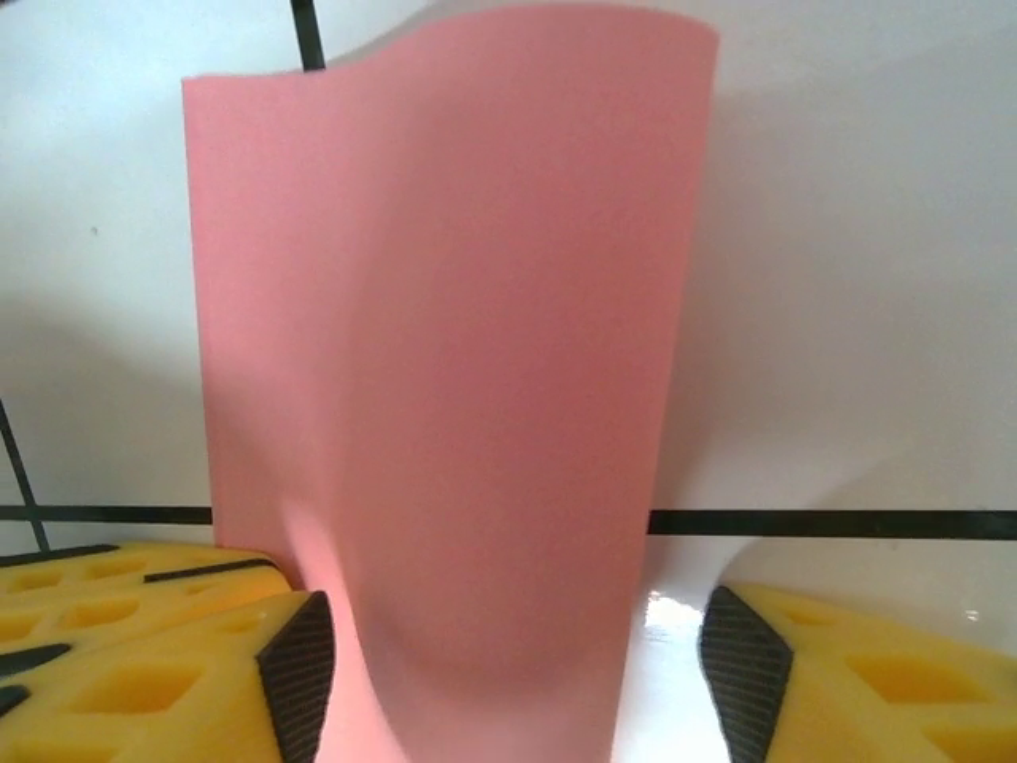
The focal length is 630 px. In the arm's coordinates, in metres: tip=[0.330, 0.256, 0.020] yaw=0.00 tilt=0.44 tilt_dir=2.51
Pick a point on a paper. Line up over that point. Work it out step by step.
Paper: pixel (463, 366)
Spot straight below the gripper: (537, 596)
Gap right in the picture ≈ -0.011 m
Gap up in the picture ≈ 0.037 m
Picture right, in the arm's axes = (cos(yaw), sin(yaw)) = (cos(0.00), sin(0.00)) = (1.000, 0.000)
Picture up, in the arm's axes = (-sin(yaw), cos(yaw)) = (0.000, 1.000)
Move = gap right × picture right + gap up × picture up = -0.011 × (1.000, 0.000) + 0.037 × (0.000, 1.000) = (-0.011, 0.037) m
New position = tip + move = (0.330, 0.256) + (-0.011, 0.037) = (0.319, 0.293) m
Length of the move = √((-0.011)² + 0.037²) = 0.039 m
Lined up before moving (within 0.02 m)? 0.039 ≥ 0.02, so no
